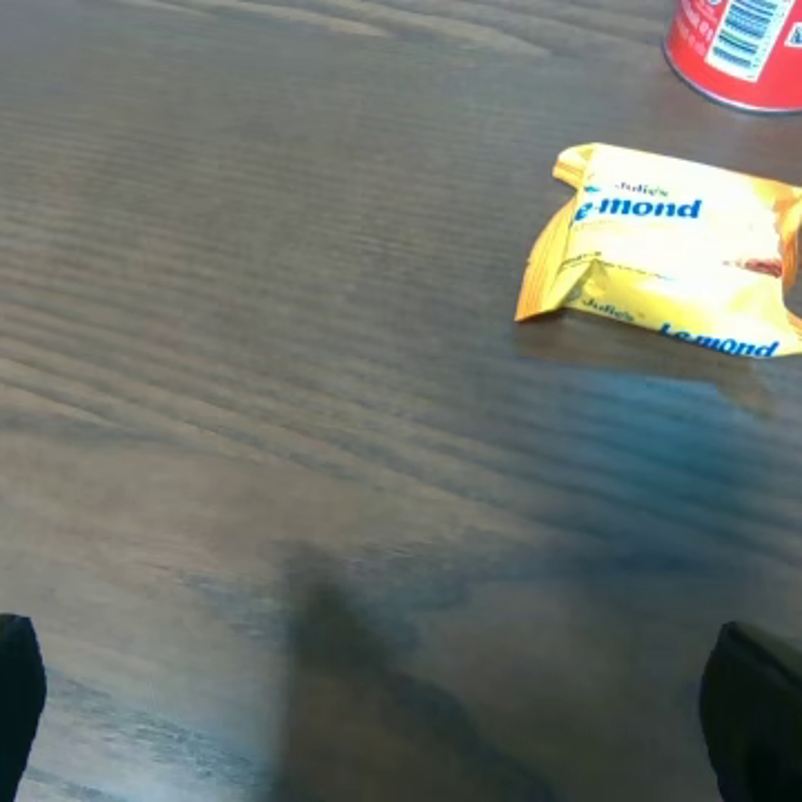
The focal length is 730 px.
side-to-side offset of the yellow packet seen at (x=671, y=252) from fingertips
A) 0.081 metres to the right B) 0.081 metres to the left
A)
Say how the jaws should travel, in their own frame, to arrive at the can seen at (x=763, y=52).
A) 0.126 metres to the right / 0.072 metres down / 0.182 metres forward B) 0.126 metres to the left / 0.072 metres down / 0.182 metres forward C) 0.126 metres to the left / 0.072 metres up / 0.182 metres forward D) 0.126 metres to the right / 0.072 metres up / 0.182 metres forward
D)
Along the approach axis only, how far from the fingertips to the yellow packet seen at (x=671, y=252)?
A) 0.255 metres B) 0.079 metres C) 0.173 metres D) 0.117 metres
D)
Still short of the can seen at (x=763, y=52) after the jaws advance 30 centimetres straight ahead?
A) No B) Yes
A)
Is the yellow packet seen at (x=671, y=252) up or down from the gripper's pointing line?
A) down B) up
B)
